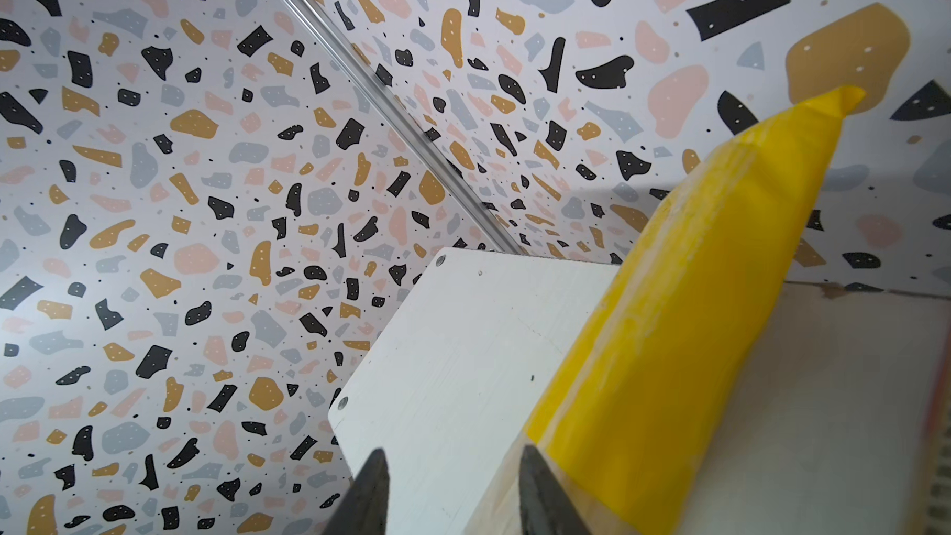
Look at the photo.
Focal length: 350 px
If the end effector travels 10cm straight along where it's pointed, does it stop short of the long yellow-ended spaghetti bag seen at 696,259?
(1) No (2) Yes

(1)

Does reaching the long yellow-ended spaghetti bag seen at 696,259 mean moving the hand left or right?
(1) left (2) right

(2)

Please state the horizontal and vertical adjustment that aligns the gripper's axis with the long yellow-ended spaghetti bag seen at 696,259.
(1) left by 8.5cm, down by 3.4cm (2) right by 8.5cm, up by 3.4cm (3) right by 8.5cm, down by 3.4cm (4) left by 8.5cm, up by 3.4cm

(2)

